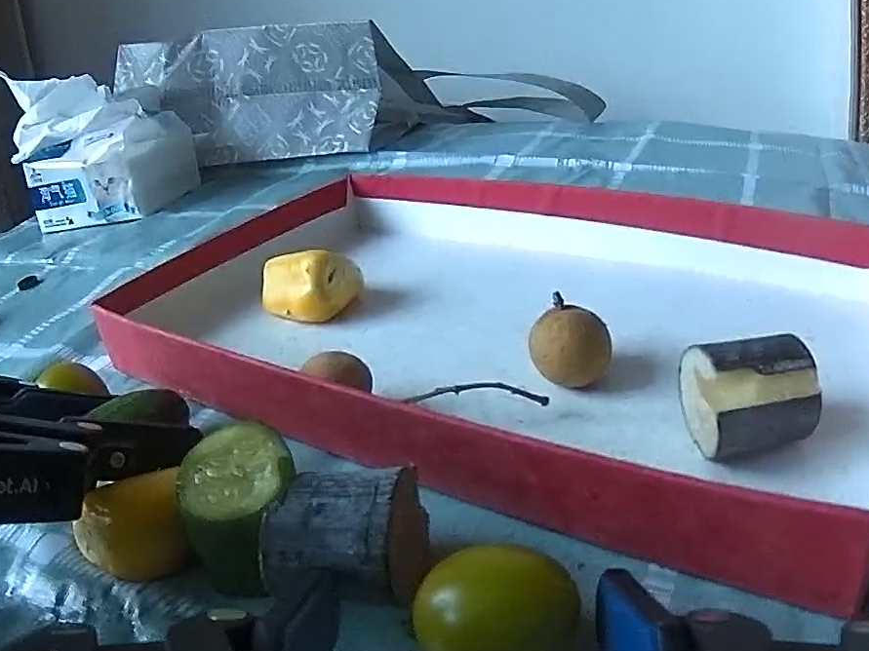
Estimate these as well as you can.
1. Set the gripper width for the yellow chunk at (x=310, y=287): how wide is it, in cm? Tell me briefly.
Best guess: 3.2 cm.
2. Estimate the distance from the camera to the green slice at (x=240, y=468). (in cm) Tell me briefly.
Looks like 18.1 cm.
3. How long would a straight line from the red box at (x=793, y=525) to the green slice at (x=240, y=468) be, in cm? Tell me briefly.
Approximately 13.5 cm.
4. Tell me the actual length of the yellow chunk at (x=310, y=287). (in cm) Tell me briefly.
4.6 cm or so.
